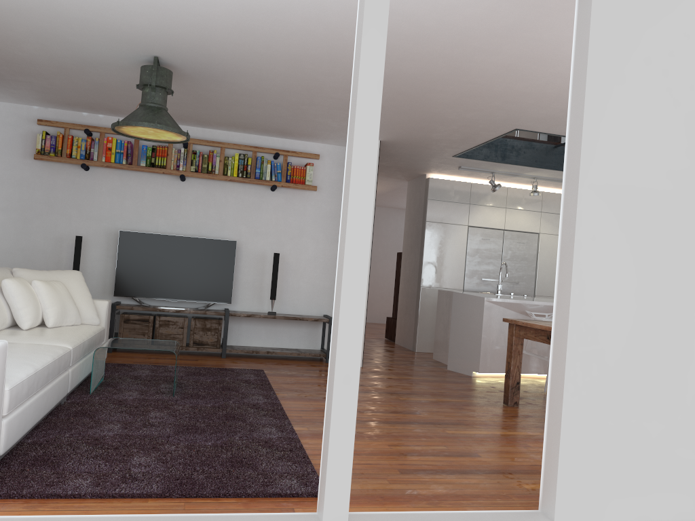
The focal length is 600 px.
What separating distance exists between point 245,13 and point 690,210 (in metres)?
2.64

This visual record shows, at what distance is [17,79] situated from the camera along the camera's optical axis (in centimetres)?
539

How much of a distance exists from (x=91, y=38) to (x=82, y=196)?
8.64ft

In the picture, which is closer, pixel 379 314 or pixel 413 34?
pixel 413 34

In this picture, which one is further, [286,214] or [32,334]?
[286,214]

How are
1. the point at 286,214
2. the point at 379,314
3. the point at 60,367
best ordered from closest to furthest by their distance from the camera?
1. the point at 60,367
2. the point at 286,214
3. the point at 379,314

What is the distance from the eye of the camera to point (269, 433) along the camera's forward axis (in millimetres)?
3585

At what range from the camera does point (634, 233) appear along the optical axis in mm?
2266

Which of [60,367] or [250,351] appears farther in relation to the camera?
[250,351]

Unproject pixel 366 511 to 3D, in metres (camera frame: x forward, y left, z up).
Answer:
(2.58, -0.08, -1.07)

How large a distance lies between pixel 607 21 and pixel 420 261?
628cm

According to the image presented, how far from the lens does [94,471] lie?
2.72m

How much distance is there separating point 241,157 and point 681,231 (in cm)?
511

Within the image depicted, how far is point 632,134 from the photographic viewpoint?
2264 millimetres

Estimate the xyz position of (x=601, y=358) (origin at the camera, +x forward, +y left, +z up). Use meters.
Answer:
(2.23, -0.94, -0.36)

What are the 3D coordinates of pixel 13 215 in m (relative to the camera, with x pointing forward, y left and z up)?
(6.31, 3.51, 0.47)

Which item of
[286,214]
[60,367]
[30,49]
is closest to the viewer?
[60,367]

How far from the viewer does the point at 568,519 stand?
7.21 feet

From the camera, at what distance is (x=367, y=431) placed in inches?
154

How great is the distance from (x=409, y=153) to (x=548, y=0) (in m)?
4.11

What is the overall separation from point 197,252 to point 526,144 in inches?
163

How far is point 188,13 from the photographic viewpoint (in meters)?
3.66

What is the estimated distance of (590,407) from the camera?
7.28 feet
